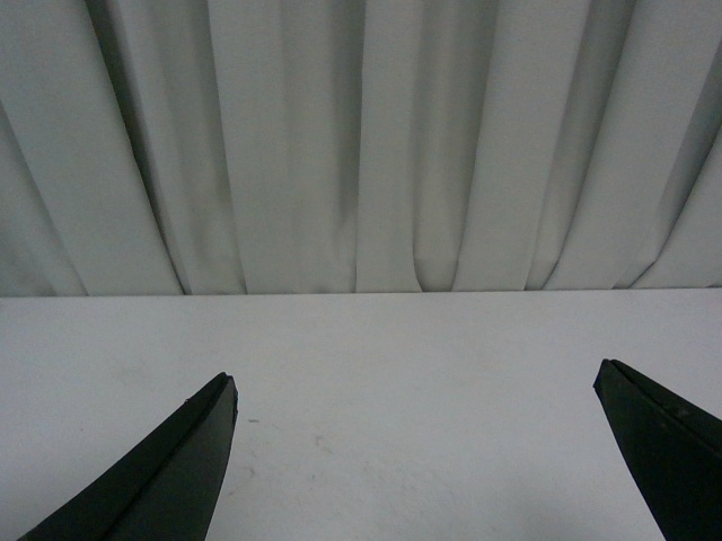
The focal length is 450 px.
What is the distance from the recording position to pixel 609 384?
0.309ft

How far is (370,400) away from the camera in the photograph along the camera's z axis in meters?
0.448

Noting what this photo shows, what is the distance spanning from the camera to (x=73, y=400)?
45.5 cm

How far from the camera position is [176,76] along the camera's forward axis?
0.450 m

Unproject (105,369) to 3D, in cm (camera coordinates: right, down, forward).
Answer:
(-28.2, 10.3, 49.2)

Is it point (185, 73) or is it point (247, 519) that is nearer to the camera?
point (247, 519)

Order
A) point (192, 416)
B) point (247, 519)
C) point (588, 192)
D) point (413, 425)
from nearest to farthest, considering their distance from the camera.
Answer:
point (192, 416), point (247, 519), point (413, 425), point (588, 192)

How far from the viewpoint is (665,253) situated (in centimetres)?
56.1

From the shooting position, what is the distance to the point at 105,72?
0.441m

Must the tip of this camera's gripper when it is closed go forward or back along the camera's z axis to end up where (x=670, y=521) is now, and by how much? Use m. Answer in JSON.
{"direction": "back", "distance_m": 0.021}

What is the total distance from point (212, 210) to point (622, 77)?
0.461 m

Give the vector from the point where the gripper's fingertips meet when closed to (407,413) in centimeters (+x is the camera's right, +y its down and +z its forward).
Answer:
(3.7, 11.0, 33.3)

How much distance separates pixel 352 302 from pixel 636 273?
37.8 centimetres

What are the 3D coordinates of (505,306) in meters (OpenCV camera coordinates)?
(0.188, 0.039, 0.583)

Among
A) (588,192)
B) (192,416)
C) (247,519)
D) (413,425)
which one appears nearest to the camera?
(192,416)

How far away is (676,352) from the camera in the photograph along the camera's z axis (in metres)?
0.504

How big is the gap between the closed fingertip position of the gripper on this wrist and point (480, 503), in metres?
0.308

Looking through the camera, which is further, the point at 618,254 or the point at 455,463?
the point at 618,254

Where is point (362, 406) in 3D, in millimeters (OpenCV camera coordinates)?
(1, 128, 441)

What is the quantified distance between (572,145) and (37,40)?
1.779ft

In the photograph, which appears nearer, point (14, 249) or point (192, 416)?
point (192, 416)

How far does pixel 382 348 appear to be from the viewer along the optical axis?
517 millimetres

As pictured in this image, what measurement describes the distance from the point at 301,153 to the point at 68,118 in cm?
23.9

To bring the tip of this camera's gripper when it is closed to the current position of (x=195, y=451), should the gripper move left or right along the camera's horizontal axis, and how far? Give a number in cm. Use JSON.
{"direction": "left", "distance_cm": 3.8}

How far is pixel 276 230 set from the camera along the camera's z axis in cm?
54.3

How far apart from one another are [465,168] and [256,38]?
10.06 inches

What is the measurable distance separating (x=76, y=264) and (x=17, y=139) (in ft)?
0.546
